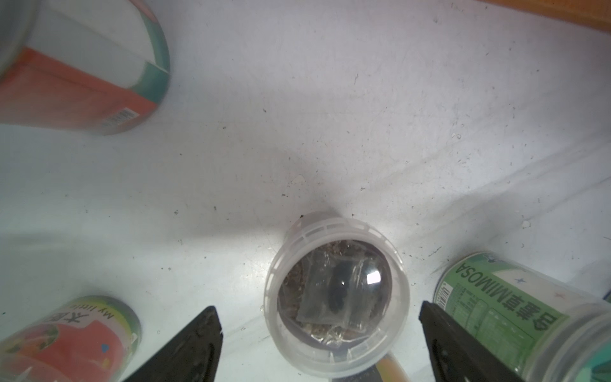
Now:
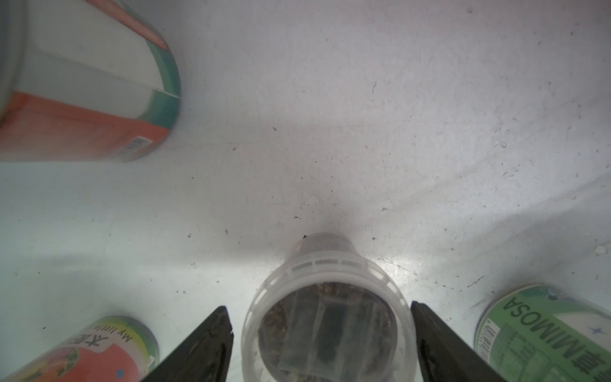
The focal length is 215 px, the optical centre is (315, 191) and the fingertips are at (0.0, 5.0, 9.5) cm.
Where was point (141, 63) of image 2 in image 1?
[135, 33]
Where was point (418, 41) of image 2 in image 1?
[394, 42]
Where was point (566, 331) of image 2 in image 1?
[500, 283]
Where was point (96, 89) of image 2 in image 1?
[97, 54]
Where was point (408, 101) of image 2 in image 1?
[384, 94]
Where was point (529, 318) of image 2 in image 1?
[474, 277]
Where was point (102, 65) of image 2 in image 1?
[104, 30]
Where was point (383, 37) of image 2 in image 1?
[365, 35]
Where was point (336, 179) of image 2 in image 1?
[321, 160]
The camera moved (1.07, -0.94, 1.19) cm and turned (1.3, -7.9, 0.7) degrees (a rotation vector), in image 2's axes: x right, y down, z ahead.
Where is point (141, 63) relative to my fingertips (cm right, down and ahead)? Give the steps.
In image 1: (135, 33)
Lens distortion: small
Without the rotation = (135, 33) rotated by (-1.3, 7.9, -0.7) degrees = (181, 57)
Parallax in x = 181 - 141 = 40 px
Pixels from centre = 181 - 315 = -134 px
Depth = (focal length * move right - pixels from centre * move ahead) / parallax = (215 * 1.07 - (-134) * 1.19) / 40 = (230.05 - (-159.46)) / 40 = 389.51 / 40 = 9.7 cm
Right of the camera ≈ -7.9 cm
Down from the camera ≈ -5.5 cm
Offset = (right, down, depth) - fingertips = (-7.9, -5.5, 9.7) - (0.0, 5.0, 9.5) = (-7.9, -10.5, 0.2) cm
Would the fingertips close on that exact spot? no
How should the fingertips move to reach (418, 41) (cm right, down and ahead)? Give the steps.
In image 1: (394, 42)
Lens distortion: small
Without the rotation = (394, 42) rotated by (-1.3, 7.9, -0.7) degrees = (426, 39)
Parallax in x = 426 - 418 = 8 px, too small to triangulate
Estimated depth ≈ 12.1 cm
Right of the camera ≈ 5.8 cm
Down from the camera ≈ -8.0 cm
Offset = (right, down, depth) - fingertips = (5.8, -8.0, 12.1) - (0.0, 5.0, 9.5) = (5.8, -13.0, 2.6) cm
Would the fingertips close on that exact spot? no
